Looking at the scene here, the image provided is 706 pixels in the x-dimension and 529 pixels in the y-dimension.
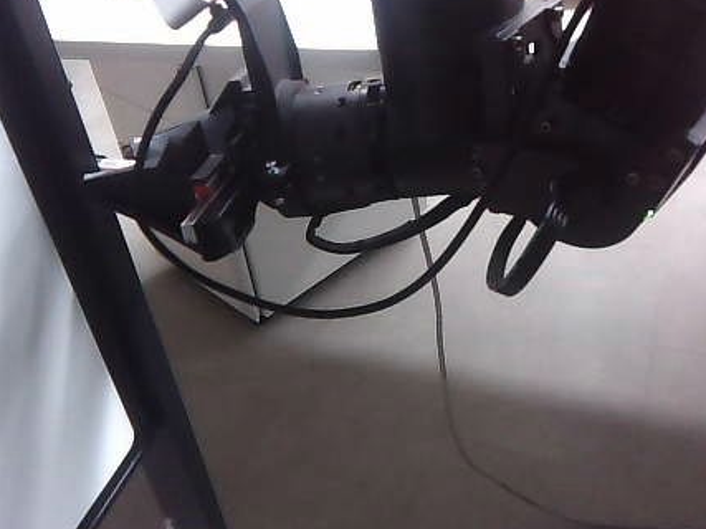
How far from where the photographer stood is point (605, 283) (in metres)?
1.580

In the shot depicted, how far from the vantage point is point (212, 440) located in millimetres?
1364

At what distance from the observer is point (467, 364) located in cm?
144.0

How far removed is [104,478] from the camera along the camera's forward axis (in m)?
0.453

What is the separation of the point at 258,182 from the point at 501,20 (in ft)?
0.404

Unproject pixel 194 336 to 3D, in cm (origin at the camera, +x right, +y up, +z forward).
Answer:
(-34.5, -15.6, 160.4)

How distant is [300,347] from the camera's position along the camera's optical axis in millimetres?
1534

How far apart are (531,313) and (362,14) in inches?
33.97

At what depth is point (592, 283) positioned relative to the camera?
158.5cm

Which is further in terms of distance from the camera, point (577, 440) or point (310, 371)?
point (310, 371)

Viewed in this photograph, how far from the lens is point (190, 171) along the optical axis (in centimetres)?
34.2

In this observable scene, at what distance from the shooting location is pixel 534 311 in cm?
153.8

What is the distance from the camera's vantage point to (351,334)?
5.080 feet

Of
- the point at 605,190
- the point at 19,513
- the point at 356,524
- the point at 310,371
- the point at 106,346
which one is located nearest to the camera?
the point at 605,190

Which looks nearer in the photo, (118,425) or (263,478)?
(118,425)

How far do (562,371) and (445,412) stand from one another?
23.4cm

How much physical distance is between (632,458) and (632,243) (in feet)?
1.930

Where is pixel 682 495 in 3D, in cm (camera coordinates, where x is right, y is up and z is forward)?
(49.9, -35.2, 117.3)

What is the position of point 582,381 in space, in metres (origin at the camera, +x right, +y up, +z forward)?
(0.411, -0.210, 1.376)

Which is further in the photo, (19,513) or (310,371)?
(310,371)

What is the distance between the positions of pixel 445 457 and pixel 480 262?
0.542 m

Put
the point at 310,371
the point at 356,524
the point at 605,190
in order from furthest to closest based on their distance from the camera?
the point at 310,371 → the point at 356,524 → the point at 605,190

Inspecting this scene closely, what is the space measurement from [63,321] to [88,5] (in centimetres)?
73.1
